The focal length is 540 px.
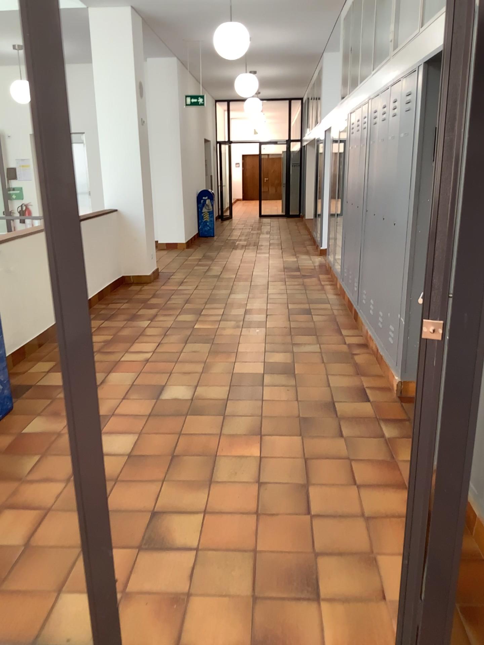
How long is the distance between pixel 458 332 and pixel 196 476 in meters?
1.86

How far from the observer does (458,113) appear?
4.06 ft

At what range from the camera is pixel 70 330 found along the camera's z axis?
52.8 inches

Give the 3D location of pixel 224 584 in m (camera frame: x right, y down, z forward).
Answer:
(-0.06, 1.05, 2.08)

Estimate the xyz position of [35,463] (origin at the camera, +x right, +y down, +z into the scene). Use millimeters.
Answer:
(-1138, 821, 2965)

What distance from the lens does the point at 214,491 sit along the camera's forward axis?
2.68m

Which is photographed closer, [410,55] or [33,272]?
[410,55]

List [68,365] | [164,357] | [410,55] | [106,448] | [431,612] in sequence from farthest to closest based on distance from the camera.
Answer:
[164,357] → [410,55] → [106,448] → [431,612] → [68,365]

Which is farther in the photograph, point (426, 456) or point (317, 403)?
point (317, 403)

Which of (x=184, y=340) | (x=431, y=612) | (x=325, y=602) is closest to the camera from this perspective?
(x=431, y=612)

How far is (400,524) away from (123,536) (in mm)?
1234

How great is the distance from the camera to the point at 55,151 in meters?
1.29

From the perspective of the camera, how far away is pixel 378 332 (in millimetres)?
4488

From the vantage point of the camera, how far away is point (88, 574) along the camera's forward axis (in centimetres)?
154

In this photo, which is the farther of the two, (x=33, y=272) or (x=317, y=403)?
(x=33, y=272)

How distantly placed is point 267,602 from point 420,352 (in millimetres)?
1182

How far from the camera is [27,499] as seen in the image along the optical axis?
2.66 metres

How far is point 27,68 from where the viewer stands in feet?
3.93

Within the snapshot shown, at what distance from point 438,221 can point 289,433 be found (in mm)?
2139

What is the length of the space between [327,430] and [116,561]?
1530mm

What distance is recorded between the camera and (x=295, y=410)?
3555mm

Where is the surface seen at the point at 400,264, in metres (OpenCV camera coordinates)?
(1.12, -0.36, 3.75)

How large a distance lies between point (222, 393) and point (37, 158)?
9.00ft
